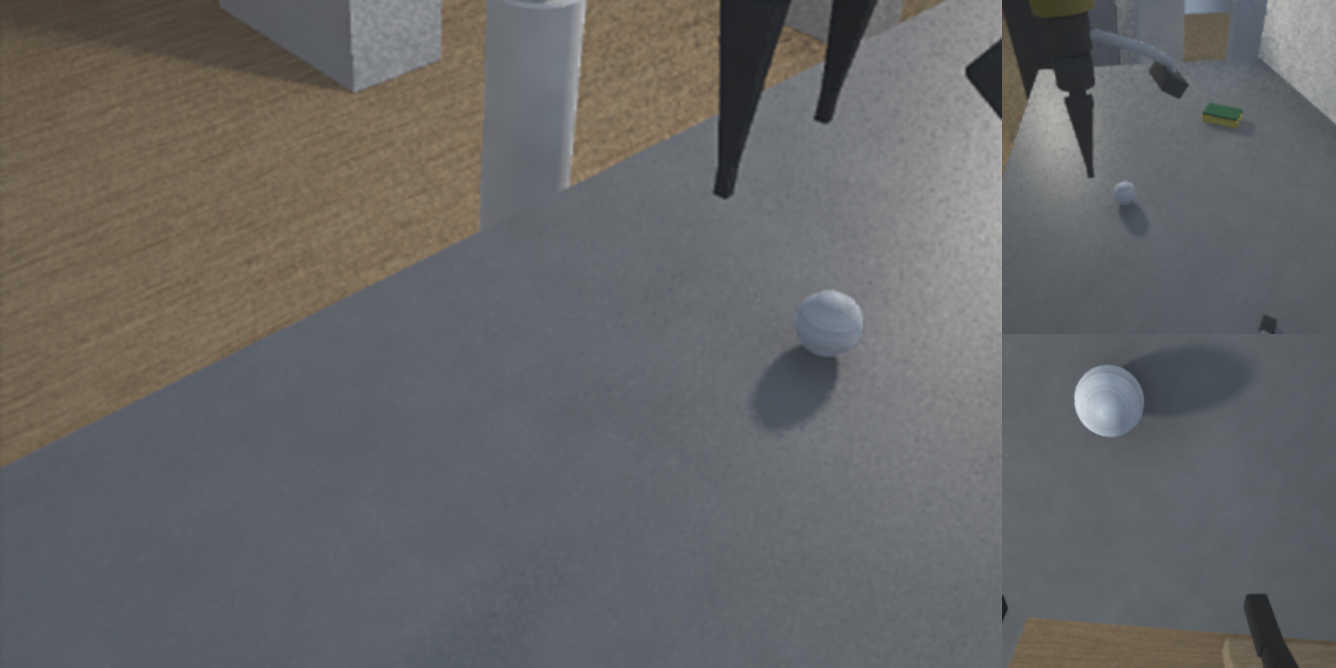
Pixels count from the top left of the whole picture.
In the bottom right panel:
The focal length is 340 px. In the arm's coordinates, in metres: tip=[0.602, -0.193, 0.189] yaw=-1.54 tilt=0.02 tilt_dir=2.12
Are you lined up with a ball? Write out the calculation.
Ball: at (1109, 401)
Spot straight below the gripper: (1140, 464)
Gap right in the image: about -0.013 m
Gap up in the image: about 0.056 m
Image right, in the arm's axes = (cos(yaw), sin(yaw)) = (cos(-1.54), sin(-1.54)) = (0.031, -1.000)
Image up, in the arm's axes = (-sin(yaw), cos(yaw)) = (1.000, 0.031)
Move = gap right * image right + gap up * image up = -0.013 * (0.031, -1.000) + 0.056 * (1.000, 0.031) = (0.056, 0.015) m
New position = tip + move = (0.602, -0.193) + (0.056, 0.015) = (0.658, -0.178) m
Length of the move = sqrt(0.056^2 + 0.015^2) = 0.058 m
Lined up (within 0.02 m)? 0.058 >= 0.02, so no
